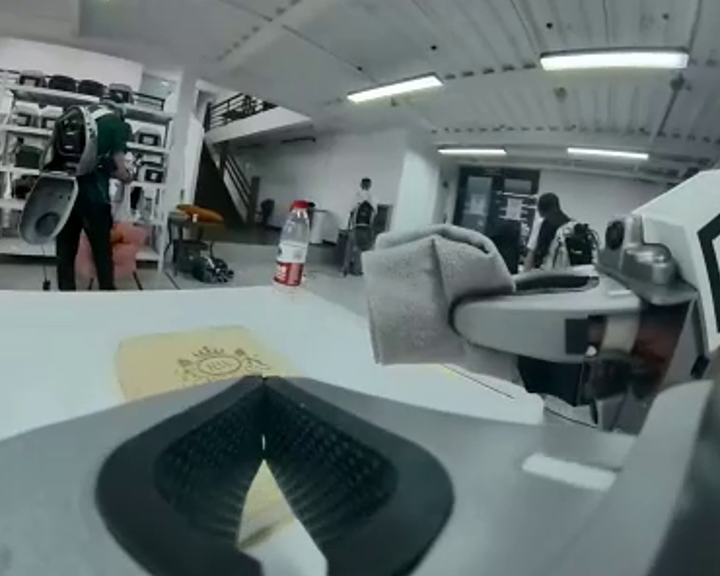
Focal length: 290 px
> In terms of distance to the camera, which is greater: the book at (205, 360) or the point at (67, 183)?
point at (67, 183)
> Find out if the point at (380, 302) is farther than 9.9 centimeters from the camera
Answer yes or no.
yes
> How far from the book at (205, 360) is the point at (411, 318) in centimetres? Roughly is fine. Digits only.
21
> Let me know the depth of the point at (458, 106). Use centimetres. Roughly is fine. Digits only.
413
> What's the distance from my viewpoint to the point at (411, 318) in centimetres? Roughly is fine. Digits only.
19
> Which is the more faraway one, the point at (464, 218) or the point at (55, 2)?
point at (464, 218)
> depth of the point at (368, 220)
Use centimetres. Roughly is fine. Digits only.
531
